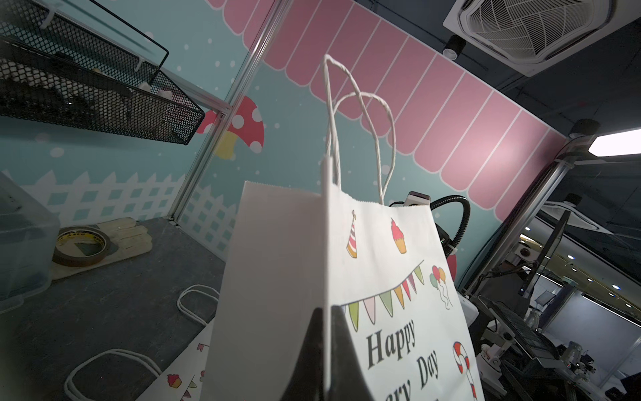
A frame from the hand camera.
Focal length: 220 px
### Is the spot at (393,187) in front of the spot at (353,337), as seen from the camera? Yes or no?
No

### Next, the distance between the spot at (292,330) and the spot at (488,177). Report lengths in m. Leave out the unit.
0.833

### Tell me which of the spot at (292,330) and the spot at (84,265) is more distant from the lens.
spot at (84,265)

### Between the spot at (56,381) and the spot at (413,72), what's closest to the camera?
spot at (56,381)

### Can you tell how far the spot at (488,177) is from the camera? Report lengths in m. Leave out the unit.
0.722

